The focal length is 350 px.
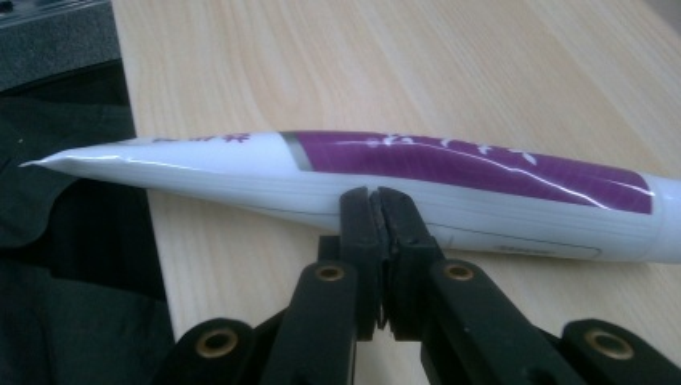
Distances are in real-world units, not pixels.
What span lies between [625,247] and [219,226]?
135 millimetres

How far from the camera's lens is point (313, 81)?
6.01 inches

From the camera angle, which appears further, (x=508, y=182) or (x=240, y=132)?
(x=240, y=132)

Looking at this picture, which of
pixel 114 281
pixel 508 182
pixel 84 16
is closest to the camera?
pixel 508 182

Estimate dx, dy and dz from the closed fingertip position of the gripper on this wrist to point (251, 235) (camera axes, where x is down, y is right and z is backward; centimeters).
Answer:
(0.9, -4.0, -1.2)

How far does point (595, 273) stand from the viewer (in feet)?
0.40

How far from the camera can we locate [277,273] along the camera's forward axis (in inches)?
4.70

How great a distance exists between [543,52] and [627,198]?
0.10 metres

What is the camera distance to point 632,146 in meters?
0.14

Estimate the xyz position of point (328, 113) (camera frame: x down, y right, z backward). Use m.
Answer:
(-0.033, -0.005, -0.146)

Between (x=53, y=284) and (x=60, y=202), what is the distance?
0.05 metres

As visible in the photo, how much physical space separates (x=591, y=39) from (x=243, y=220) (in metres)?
0.18

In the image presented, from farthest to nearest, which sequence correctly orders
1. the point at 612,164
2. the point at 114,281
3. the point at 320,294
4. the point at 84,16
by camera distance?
the point at 84,16 > the point at 114,281 > the point at 612,164 > the point at 320,294

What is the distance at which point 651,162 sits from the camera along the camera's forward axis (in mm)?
140

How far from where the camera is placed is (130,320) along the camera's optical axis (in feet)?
0.59

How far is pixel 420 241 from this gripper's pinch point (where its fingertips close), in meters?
0.04

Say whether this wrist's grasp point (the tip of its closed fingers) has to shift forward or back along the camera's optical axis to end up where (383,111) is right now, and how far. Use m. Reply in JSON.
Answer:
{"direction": "forward", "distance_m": 0.035}

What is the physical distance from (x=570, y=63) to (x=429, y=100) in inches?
2.81

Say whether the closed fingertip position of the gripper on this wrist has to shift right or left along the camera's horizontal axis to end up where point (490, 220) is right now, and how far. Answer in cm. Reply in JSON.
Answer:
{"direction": "right", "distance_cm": 3.1}

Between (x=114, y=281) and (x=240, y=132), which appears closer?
(x=240, y=132)

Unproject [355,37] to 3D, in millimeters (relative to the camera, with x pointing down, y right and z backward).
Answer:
(-72, 7, -163)

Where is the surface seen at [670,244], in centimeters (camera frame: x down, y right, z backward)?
(1.5, 9.7, -10.2)

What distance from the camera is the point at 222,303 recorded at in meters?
0.12

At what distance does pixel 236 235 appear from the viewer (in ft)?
0.41

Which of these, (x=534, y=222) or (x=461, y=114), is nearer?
(x=534, y=222)

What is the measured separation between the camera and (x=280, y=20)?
0.17 m

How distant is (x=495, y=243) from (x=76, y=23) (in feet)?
4.03
